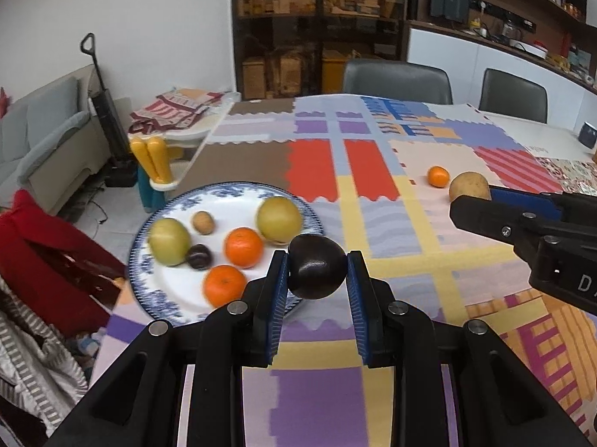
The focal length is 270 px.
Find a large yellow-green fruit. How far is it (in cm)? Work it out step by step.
Position in the image: (277, 220)
Endpoints: (261, 235), (295, 205)
Size in the image = sqrt((295 - 261)**2 + (235 - 205)**2) = 45 px
Physical size ~ 4.5 cm
Depth = focal length * physical size / size in the image = 270 * 4.5 / 45 = 27.0 cm
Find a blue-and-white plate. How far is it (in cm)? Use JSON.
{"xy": [169, 294], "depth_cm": 21.2}
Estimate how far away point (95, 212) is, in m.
1.32
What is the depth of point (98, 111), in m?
1.26
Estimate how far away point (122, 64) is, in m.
1.30
